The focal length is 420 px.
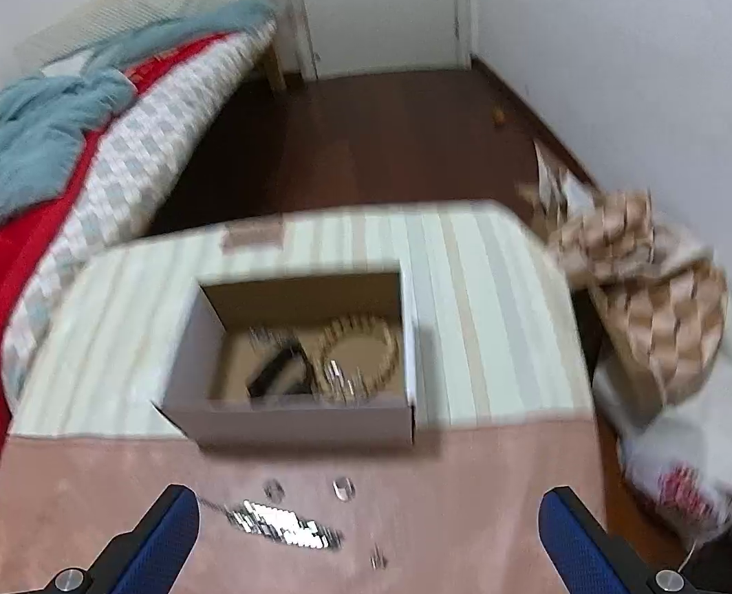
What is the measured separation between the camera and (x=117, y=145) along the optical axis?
28.56 inches

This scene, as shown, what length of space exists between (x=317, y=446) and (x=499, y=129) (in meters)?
1.619

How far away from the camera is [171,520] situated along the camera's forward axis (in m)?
0.081

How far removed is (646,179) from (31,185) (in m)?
1.334

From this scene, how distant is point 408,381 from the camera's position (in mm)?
259

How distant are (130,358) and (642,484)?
2.541 ft

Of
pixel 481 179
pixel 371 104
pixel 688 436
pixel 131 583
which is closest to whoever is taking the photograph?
pixel 131 583

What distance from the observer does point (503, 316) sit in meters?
0.375

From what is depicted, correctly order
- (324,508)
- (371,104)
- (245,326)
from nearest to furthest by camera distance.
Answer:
(324,508)
(245,326)
(371,104)

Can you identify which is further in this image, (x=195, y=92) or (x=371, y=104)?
(x=371, y=104)

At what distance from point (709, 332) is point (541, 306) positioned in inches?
17.50

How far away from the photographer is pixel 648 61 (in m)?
0.730

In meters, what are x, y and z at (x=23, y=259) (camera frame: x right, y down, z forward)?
(-0.495, -0.081, 0.471)

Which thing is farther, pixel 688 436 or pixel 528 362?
pixel 688 436

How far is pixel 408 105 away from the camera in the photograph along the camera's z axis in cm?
179.6

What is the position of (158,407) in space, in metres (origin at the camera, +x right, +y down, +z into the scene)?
(-0.148, 0.074, 0.269)

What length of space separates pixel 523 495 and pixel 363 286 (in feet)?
0.674

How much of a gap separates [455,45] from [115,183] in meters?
2.090

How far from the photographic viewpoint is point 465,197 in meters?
1.271

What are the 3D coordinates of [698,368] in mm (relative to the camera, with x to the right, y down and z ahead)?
(537, 88, 524)

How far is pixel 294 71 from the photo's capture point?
7.032 feet

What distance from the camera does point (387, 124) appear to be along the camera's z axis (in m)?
1.671

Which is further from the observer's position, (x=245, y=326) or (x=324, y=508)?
(x=245, y=326)
